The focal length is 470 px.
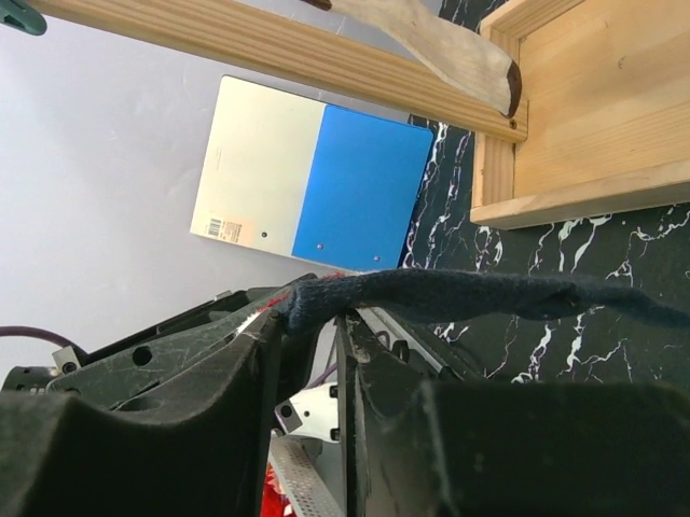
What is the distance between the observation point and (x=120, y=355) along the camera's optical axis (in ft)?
0.619

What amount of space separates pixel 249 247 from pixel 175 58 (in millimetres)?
279

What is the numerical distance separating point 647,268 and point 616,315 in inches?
1.85

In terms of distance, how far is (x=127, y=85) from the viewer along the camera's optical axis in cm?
61.0

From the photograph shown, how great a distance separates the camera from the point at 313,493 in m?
0.764

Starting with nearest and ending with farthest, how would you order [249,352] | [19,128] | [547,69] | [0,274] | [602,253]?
[249,352]
[602,253]
[547,69]
[19,128]
[0,274]

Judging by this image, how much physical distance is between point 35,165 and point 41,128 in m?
0.049

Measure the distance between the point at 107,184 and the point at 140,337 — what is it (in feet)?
1.642

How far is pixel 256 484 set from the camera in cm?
12.0

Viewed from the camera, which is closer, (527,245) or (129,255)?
(527,245)

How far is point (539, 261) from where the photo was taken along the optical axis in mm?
491

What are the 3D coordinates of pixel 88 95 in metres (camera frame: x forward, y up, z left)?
(0.597, 0.213, 0.335)

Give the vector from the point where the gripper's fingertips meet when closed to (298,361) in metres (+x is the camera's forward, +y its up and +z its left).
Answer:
(0.069, -0.029, 0.010)

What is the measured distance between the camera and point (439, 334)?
24.28 inches

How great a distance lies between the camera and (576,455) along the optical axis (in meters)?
0.031

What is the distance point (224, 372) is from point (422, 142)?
0.639 metres

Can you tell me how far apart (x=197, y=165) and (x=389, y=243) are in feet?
1.005

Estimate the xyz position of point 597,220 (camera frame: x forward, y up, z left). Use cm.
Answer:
(43.8, 3.5, -23.4)

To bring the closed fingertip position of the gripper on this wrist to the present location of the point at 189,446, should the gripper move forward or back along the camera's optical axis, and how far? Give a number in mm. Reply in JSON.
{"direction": "back", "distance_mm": 86}

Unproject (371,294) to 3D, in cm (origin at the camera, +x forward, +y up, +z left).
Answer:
(15.7, -1.2, -0.9)

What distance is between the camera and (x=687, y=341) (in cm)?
35.9

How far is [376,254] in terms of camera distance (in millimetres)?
708

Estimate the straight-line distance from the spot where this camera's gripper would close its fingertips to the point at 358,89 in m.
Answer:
0.319

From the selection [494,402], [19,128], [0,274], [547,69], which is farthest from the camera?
[0,274]

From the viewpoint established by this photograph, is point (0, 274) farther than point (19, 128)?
Yes

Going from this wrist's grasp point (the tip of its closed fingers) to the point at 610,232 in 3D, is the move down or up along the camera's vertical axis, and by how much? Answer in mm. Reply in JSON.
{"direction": "up", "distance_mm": 43}

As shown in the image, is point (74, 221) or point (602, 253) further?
point (74, 221)
